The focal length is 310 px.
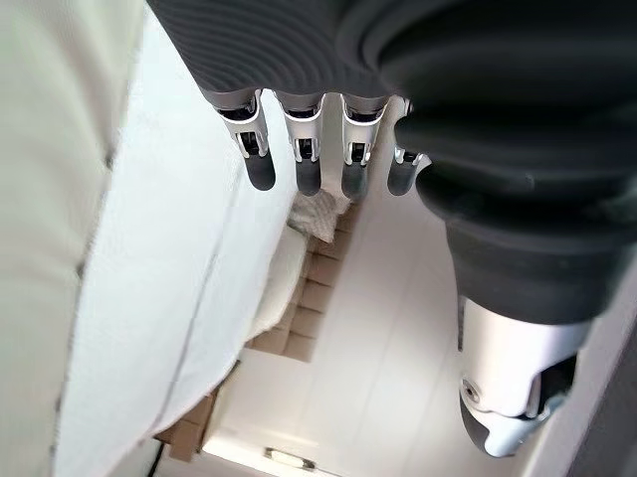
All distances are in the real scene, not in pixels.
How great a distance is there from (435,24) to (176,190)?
0.621 meters

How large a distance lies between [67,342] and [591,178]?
23.63 inches

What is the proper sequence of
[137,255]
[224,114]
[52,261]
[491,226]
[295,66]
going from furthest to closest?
[137,255] > [52,261] > [224,114] > [295,66] > [491,226]

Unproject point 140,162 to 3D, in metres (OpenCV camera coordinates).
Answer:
(-0.286, -0.146, 0.477)

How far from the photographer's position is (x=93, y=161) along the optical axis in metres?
0.395

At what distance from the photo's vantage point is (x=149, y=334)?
668mm

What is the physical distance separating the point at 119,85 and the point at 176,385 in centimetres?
78.6

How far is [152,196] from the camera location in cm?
52.7

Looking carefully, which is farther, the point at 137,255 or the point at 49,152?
the point at 137,255

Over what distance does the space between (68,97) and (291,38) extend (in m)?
0.406

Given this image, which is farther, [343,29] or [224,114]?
[224,114]

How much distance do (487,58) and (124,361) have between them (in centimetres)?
74.2

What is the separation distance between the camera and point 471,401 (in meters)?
0.081

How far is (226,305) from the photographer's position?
3.503 ft

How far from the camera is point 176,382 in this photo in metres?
0.886

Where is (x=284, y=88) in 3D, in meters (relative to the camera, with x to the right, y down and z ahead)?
(-0.012, -0.047, 0.086)

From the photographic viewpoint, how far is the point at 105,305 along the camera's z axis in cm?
50.4

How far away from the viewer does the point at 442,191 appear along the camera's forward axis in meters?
0.065

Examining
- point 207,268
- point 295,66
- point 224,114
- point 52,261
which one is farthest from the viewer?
point 207,268

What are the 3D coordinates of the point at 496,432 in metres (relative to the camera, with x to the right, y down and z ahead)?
(0.043, 0.044, 0.079)

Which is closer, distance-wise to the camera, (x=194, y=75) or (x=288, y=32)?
(x=288, y=32)

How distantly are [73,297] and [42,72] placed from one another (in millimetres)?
285

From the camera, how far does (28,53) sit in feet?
0.936
